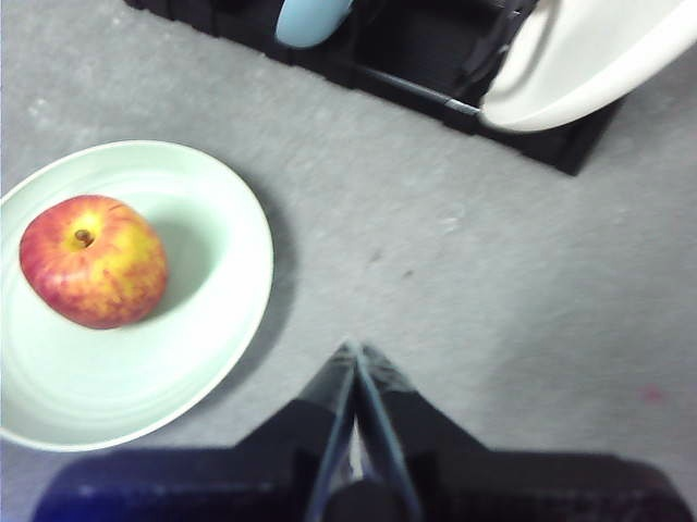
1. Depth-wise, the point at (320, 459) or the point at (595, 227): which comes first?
The point at (320, 459).
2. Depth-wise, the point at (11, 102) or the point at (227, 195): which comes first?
The point at (227, 195).
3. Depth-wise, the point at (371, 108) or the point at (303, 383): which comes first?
The point at (303, 383).
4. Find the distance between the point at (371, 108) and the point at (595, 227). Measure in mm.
183 millimeters.
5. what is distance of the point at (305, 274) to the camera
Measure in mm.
328 millimeters.
